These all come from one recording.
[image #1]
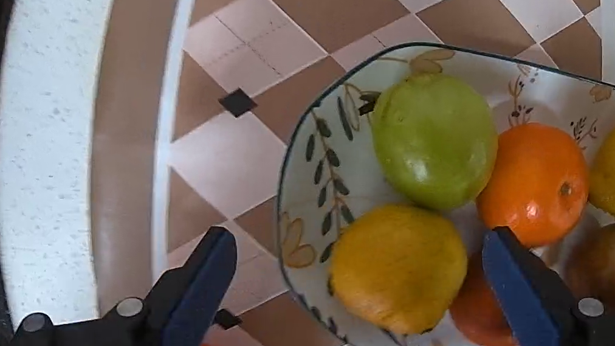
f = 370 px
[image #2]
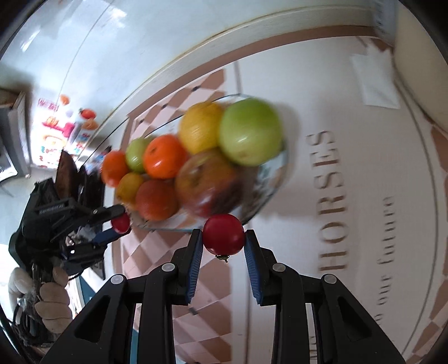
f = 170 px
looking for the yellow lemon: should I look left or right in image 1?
right
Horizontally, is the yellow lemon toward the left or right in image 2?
left
